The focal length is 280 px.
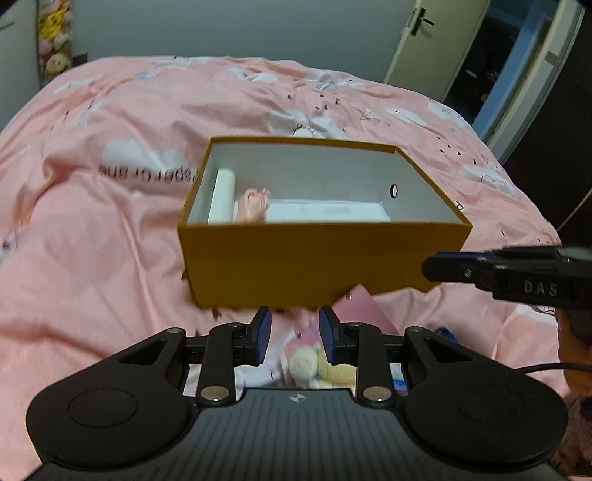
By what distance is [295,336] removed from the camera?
0.283 metres

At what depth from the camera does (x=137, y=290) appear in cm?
24.5

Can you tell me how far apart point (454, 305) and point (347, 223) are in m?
0.164

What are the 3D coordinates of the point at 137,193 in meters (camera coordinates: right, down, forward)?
(-0.213, -0.071, 0.310)

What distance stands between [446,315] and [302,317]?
0.159 m

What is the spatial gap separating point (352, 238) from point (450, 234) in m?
0.108

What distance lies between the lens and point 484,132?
7.142 feet

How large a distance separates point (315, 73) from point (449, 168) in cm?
51.7

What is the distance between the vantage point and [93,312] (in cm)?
17.7

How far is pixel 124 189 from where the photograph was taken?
288mm

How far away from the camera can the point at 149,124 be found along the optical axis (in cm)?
33.2

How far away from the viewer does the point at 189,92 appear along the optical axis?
1.307 feet

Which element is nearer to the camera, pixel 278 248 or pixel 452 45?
pixel 278 248

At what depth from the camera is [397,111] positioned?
29.80 inches

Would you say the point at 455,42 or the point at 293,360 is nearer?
the point at 293,360

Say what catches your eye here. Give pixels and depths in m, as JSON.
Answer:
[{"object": "pale fluffy toy", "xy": [305, 365], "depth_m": 0.212}, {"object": "bed", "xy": [111, 229], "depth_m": 0.253}, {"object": "door", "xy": [426, 44], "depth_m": 1.335}, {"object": "mustard-yellow box", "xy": [315, 259], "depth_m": 0.247}]

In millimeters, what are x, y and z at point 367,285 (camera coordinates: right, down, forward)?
(71, 39, 280)

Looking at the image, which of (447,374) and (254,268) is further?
(254,268)
